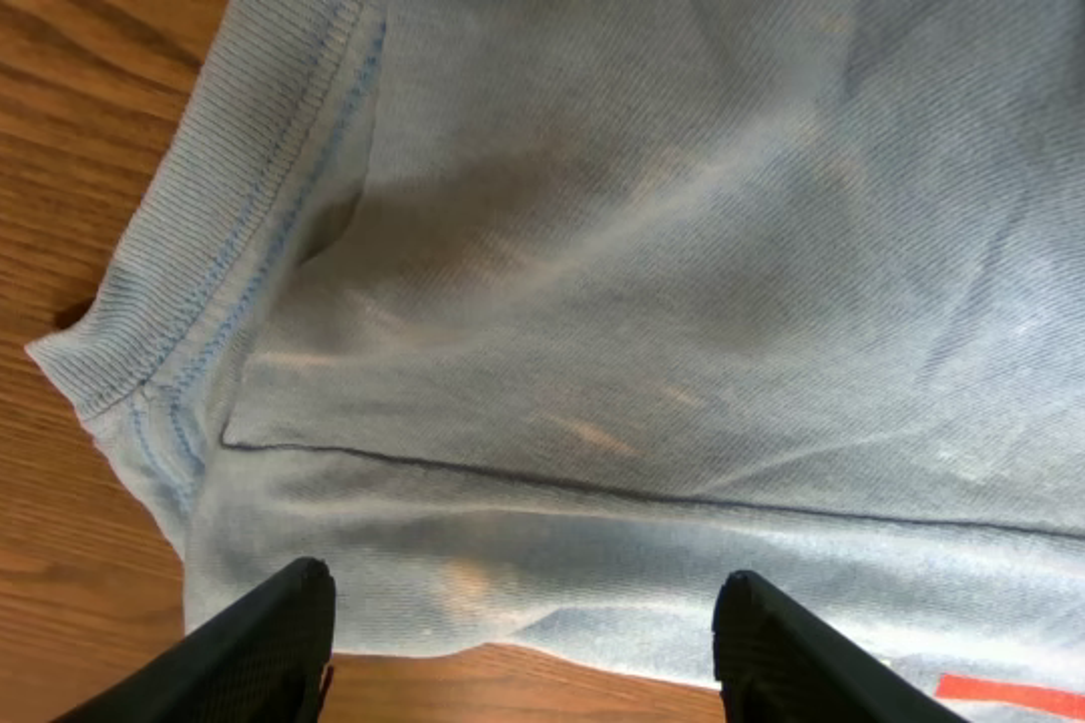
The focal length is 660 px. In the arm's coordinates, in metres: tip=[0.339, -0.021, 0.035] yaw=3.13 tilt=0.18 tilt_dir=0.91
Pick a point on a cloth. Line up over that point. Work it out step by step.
Cloth: pixel (627, 300)
Where the gripper would land: (548, 411)
Offset right in the picture ≈ 0.014 m
Offset up in the picture ≈ 0.025 m
Picture right, in the arm's axes = (cos(yaw), sin(yaw)) = (cos(3.13), sin(3.13)) = (-1.000, 0.012)
Picture up, in the arm's axes = (-sin(yaw), cos(yaw)) = (-0.012, -1.000)
Move = offset right × picture right + offset up × picture up = 0.014 × (-1.000, 0.012) + 0.025 × (-0.012, -1.000) = (-0.014, -0.025) m
Goal = tip + move = (0.339, -0.021) + (-0.014, -0.025) = (0.325, -0.046) m
Length of the move = √((-0.014)² + (-0.025)²) = 0.029 m
Lined up before moving (within 0.02 m)? 0.029 ≥ 0.02, so no
